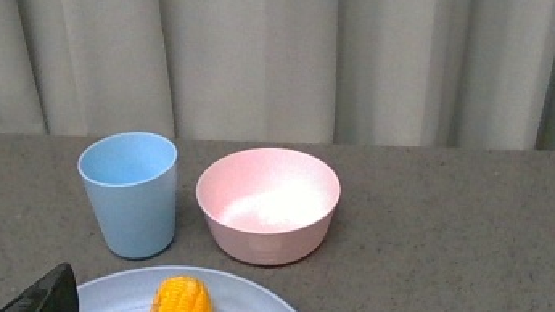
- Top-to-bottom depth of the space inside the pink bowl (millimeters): 42 mm
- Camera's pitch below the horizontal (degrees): 32°
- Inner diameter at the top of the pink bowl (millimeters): 108 mm
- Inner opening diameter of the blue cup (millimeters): 69 mm
